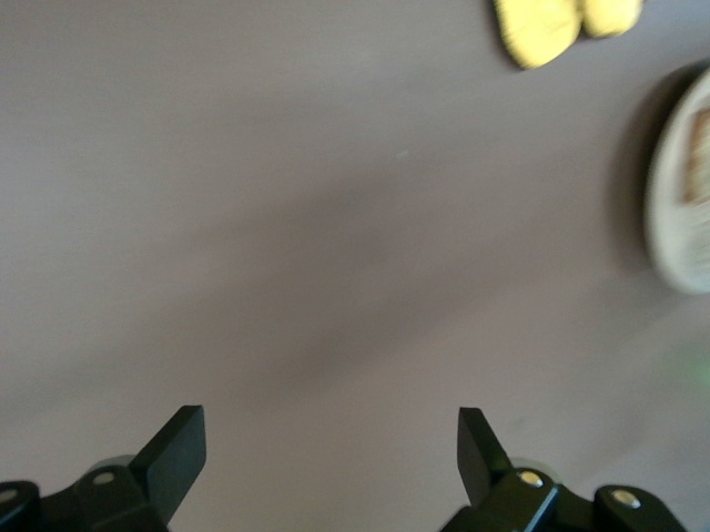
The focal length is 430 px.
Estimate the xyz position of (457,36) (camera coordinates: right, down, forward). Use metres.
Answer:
(0.091, -0.216, 0.392)

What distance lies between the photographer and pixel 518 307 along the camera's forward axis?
1.648ft

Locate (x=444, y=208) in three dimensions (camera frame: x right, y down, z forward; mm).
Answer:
(86, -62, 430)

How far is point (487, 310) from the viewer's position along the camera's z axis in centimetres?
48.5

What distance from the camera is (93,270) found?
12.62 inches

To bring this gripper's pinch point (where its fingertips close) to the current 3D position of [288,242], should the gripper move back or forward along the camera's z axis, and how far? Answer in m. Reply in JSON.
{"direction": "forward", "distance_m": 0.211}

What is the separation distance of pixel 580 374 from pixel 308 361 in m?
0.389

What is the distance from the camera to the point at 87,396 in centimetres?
33.9

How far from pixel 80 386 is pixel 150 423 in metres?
0.064

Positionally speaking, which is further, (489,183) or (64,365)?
(489,183)

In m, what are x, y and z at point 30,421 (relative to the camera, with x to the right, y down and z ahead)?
(-0.252, 0.116, 0.327)

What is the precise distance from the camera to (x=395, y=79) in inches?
14.89

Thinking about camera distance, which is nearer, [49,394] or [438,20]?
[49,394]

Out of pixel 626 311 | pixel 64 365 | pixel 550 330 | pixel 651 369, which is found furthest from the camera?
pixel 651 369

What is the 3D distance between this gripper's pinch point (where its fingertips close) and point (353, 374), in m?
0.272

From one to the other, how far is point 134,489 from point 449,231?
14.92 inches

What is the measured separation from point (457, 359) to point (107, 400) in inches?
13.55

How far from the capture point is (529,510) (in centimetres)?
9.4

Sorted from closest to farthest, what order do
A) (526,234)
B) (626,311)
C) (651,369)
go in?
(526,234)
(626,311)
(651,369)

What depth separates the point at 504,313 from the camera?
0.495 m

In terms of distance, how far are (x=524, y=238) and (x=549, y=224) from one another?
3.9 centimetres

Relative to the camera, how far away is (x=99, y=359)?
336 mm

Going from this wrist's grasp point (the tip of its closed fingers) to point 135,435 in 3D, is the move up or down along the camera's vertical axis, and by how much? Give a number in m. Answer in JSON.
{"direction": "down", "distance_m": 0.077}

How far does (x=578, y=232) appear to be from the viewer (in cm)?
51.3

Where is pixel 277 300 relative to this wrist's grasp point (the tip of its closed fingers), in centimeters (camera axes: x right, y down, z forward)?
(-6.1, -3.5, 21.9)

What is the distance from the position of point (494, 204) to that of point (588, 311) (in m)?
0.223

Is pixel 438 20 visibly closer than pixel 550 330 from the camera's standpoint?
Yes
